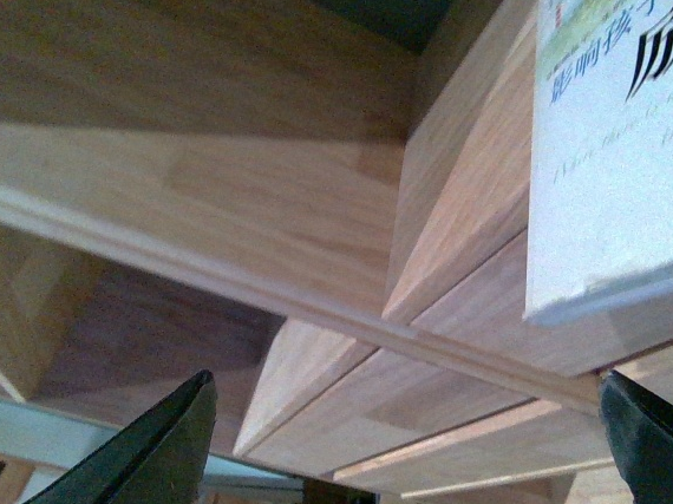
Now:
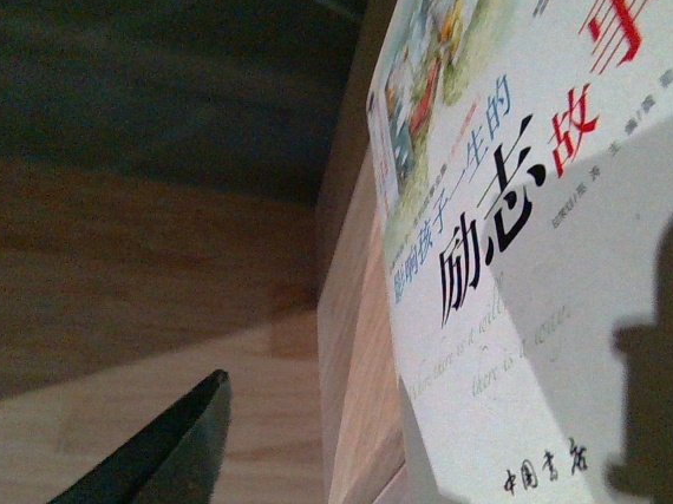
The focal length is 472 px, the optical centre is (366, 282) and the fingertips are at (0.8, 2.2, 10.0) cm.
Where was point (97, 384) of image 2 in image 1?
[203, 144]
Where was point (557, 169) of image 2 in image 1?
out of view
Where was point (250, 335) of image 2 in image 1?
[342, 148]
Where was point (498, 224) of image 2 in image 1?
out of view
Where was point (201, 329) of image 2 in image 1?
[298, 128]
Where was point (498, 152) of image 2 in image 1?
out of view
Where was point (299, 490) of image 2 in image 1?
[364, 284]
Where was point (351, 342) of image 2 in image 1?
[453, 160]
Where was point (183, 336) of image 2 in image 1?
[282, 129]
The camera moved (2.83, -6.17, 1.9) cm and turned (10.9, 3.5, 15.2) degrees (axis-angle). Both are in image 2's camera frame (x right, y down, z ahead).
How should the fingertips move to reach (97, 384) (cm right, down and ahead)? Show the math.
Match in image 1: (203, 144)
Lens distortion: small
Without the rotation = (203, 144) rotated by (-10.9, -3.5, -15.2) degrees = (156, 285)
Disparity in y = 285 - 384 = -99 px
Pixels from centre = 285 - 282 = 3 px
Depth = (focal length * move down - pixels from centre * move ahead) / disparity = (472 * (-6.17) - 3 * 1.9) / (-99) = (-2912.24 - 5.7) / (-99) = -2917.94 / (-99) = 29.5 cm
Right of the camera ≈ -17.0 cm
Down from the camera ≈ 6.4 cm
Offset = (right, down, depth) - fingertips = (-17.0, 6.4, 29.5) - (0.8, 2.2, 10.0) = (-17.8, 4.2, 19.5) cm
Is that point where the fingertips would close? no
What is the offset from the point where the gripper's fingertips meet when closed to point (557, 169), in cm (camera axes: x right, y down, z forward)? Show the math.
Match in image 1: out of view, so can't triangulate
Depth ≈ 9.0 cm
Right of the camera = (x - centre x) * depth / focal length = (557 - 366) * 9.0 / 472 = 3.6 cm
Down from the camera = (y - centre y) * depth / focal length = (169 - 282) * 9.0 / 472 = -2.2 cm
Offset = (right, down, depth) - fingertips = (3.6, -2.2, 9.0) - (0.8, 2.2, 10.0) = (2.8, -4.4, -1.0) cm
Is that point where the fingertips would close? no
